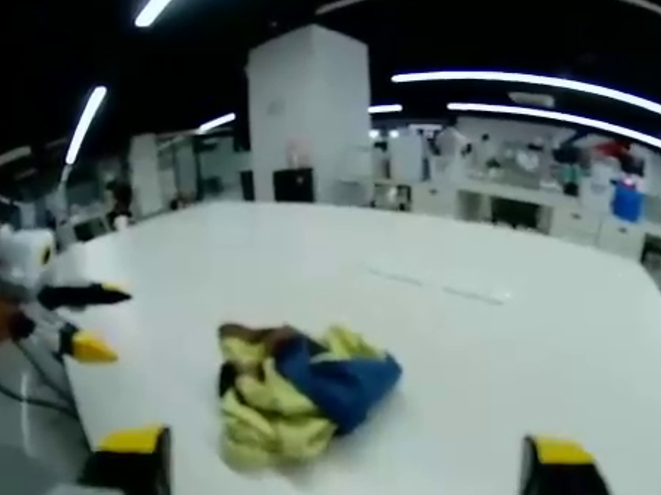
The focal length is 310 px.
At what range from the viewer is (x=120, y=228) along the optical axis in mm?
1428

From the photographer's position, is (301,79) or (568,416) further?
(301,79)

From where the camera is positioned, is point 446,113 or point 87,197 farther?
point 446,113

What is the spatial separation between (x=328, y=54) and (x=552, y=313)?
294.6 cm

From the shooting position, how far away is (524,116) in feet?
16.196

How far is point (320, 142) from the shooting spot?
2731 millimetres

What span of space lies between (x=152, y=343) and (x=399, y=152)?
7.752ft

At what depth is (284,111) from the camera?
2.760m

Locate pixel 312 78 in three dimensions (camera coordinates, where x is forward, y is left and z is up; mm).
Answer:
(2509, 173, 1566)

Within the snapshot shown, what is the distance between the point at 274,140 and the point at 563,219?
2634mm

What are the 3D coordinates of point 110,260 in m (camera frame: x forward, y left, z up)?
(0.861, 0.756, -0.018)

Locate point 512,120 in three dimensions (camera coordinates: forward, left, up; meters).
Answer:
(5.067, -3.611, 2.716)

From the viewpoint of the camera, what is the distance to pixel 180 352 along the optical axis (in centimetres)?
38.1

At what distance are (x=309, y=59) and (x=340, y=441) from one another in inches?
117.51

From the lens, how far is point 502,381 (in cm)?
29.3

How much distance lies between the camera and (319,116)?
2.661 m

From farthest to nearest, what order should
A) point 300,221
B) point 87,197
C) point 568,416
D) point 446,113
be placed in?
point 446,113 → point 87,197 → point 300,221 → point 568,416

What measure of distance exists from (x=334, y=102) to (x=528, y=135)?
14.879 feet

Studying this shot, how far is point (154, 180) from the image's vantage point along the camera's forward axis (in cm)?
490.8

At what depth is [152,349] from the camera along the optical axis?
38.6 centimetres

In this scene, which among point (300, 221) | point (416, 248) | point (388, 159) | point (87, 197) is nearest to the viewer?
point (416, 248)

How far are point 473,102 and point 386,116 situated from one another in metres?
1.826

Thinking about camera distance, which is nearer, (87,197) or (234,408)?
(234,408)
